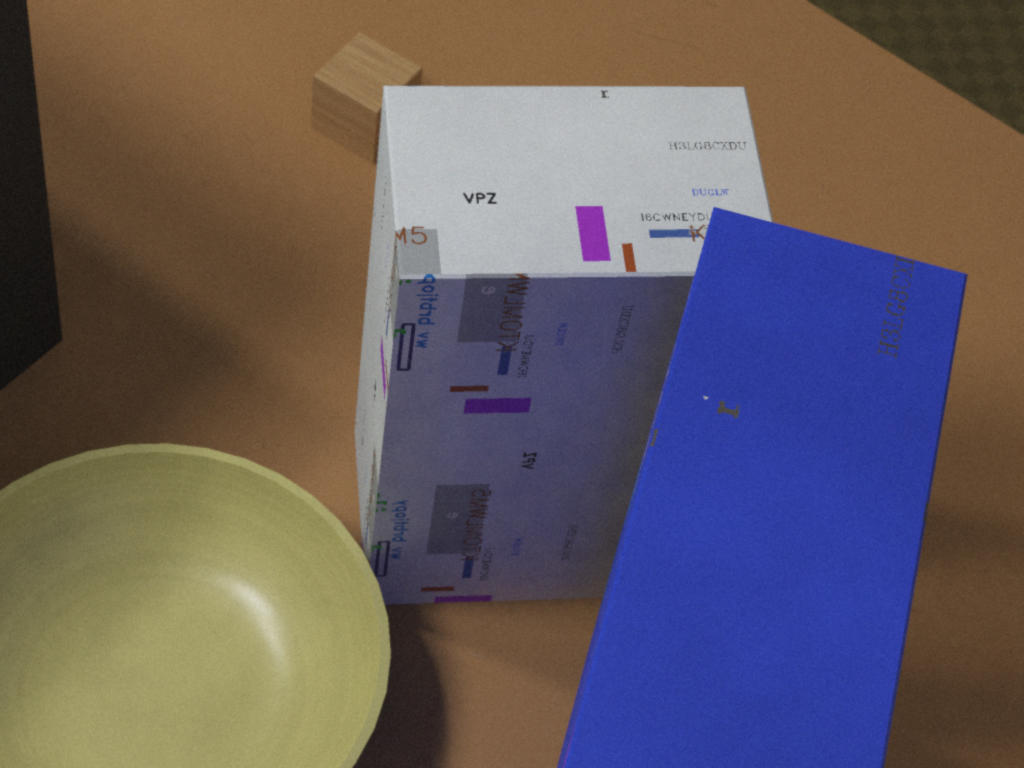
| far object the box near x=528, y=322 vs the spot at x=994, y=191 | the spot at x=994, y=191 |
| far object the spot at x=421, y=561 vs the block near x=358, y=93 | the block near x=358, y=93 |
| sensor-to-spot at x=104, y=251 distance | 74.6 cm |
